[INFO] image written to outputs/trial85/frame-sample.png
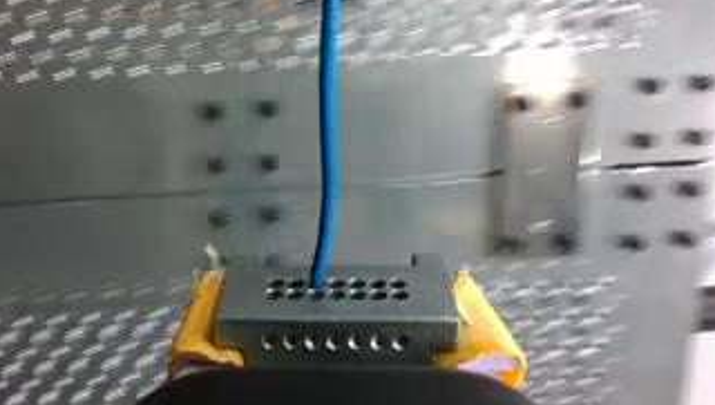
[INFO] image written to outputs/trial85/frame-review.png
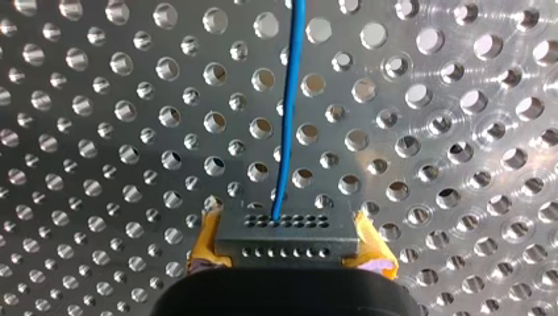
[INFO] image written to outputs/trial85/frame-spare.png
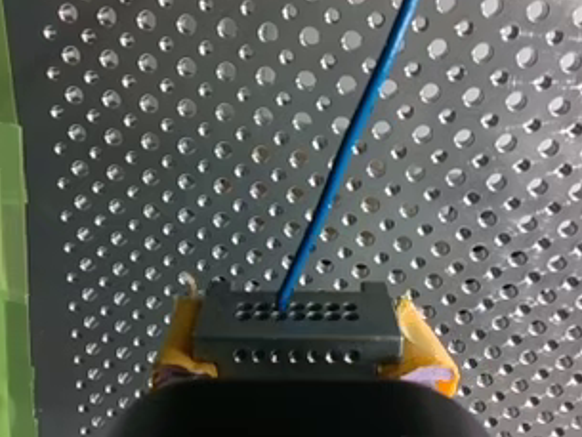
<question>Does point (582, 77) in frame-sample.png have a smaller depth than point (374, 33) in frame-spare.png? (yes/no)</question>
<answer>no</answer>
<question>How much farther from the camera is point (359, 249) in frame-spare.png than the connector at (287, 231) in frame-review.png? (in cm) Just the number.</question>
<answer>20.1</answer>
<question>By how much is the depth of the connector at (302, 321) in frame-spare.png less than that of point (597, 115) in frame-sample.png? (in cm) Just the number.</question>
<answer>26.9</answer>
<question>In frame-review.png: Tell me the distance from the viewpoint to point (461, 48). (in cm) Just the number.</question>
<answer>14.3</answer>
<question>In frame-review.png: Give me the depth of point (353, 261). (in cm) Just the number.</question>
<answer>11.3</answer>
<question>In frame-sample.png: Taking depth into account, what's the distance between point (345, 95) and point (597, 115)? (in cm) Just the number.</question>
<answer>14.2</answer>
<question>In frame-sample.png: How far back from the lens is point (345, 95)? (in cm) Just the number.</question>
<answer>37.1</answer>
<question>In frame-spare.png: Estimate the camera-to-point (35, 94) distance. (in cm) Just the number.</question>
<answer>30.5</answer>
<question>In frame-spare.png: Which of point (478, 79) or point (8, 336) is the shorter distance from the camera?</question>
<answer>point (478, 79)</answer>
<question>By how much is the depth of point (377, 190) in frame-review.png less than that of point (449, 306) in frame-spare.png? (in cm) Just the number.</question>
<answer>15.2</answer>
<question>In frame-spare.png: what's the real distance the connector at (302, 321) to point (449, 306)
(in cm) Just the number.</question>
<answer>22.5</answer>
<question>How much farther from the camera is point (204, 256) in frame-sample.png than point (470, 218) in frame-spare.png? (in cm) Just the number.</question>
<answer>8.8</answer>
